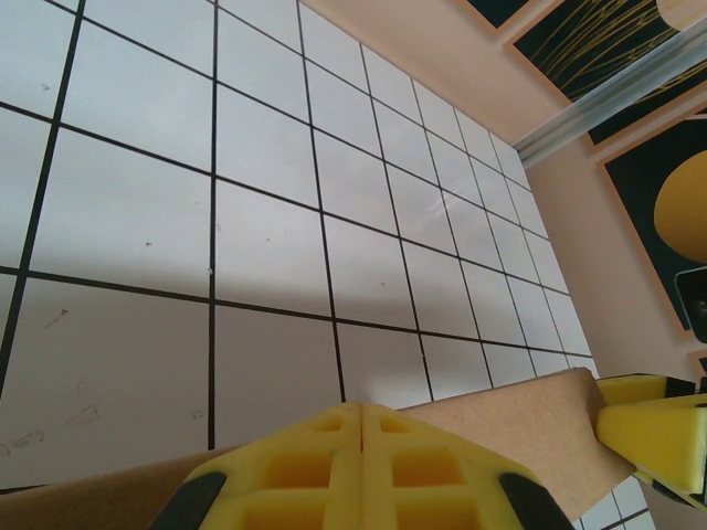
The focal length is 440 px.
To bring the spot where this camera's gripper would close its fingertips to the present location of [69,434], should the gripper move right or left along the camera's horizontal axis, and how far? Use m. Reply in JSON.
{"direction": "left", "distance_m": 0.133}

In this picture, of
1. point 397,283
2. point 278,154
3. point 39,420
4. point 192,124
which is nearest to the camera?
point 39,420

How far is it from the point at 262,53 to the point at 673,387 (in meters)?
0.423

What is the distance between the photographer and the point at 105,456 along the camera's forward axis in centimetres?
20.7

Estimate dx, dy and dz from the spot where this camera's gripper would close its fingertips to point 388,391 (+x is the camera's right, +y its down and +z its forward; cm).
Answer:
(2.8, 6.4, 25.3)

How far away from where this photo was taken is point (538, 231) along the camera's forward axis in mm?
717

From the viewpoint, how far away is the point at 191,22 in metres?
0.375

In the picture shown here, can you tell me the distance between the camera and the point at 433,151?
1.910 ft

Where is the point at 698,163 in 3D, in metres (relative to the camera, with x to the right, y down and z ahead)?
(0.531, -0.158, 0.661)

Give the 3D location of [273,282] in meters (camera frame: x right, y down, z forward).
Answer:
(-0.057, 0.011, 0.317)

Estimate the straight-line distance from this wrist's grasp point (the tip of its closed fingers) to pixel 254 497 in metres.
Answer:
0.038

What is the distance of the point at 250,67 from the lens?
1.317ft

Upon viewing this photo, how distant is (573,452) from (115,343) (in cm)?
22.5

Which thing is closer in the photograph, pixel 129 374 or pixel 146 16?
pixel 129 374

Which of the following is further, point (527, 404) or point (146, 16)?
point (146, 16)

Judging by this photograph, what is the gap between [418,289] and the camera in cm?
42.9

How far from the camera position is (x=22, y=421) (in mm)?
193

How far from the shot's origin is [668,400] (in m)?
0.185

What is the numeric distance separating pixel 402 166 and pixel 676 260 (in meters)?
0.468

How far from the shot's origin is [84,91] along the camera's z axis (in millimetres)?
281

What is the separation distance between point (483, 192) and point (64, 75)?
1.703ft

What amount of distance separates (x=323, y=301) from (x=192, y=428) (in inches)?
5.35

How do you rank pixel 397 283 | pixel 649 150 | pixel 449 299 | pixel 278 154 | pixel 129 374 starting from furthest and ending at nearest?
pixel 649 150
pixel 449 299
pixel 397 283
pixel 278 154
pixel 129 374

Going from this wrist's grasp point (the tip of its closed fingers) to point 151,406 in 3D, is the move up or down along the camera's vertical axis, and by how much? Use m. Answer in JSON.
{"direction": "down", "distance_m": 0.040}

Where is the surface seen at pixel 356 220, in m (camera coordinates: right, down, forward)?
(0.005, -0.044, 0.410)

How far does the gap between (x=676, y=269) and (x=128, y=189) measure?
2.420 ft
